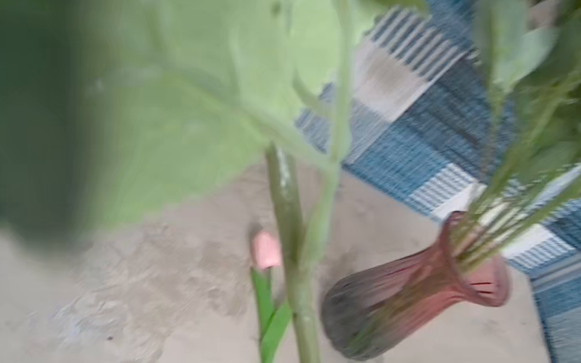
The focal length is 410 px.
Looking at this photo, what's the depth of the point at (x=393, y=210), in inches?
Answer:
28.5 inches
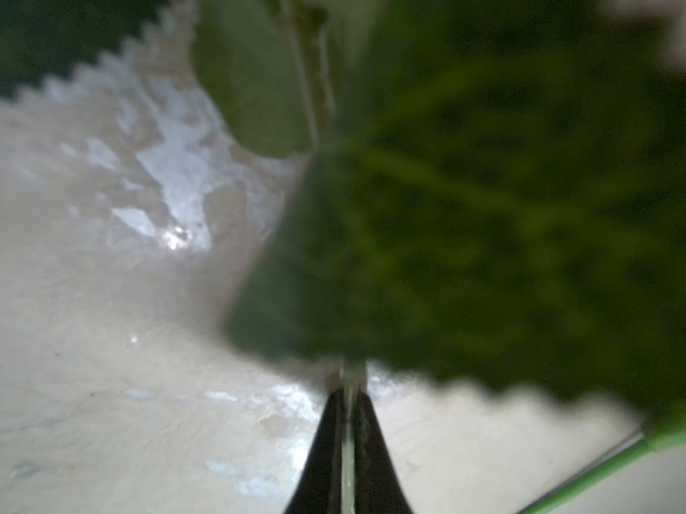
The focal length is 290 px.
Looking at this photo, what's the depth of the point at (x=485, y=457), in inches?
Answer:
4.5 inches
